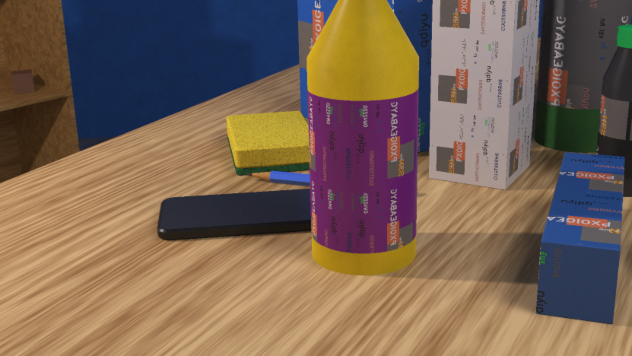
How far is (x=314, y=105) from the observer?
50.9 centimetres

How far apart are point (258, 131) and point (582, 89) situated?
0.287m

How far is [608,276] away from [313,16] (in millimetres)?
461

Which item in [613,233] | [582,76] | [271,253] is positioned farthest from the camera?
[582,76]

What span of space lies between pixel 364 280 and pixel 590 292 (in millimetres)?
135

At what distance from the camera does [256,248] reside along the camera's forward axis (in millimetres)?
570

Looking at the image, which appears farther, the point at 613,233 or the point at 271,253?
the point at 271,253

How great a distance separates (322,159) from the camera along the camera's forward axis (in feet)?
1.687

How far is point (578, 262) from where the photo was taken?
0.456m

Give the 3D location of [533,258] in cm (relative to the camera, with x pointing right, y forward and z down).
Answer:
(14.1, 54.5, 5.2)

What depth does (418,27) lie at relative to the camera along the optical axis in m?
0.723

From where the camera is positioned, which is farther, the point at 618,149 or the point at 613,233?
the point at 618,149

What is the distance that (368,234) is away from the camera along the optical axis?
20.37 inches

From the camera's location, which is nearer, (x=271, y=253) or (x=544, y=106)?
(x=271, y=253)

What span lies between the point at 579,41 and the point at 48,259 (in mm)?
469

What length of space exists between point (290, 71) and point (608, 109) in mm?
548

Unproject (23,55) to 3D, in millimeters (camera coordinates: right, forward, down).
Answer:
(-640, 1840, -268)

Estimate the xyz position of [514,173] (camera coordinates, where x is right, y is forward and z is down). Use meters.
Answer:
(0.161, 0.681, -0.003)

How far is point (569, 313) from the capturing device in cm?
46.7

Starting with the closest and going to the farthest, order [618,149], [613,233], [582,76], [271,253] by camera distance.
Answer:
[613,233]
[271,253]
[618,149]
[582,76]

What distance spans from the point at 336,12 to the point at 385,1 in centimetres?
3.0

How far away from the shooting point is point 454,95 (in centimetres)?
66.2

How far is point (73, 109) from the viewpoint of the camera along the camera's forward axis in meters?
1.781
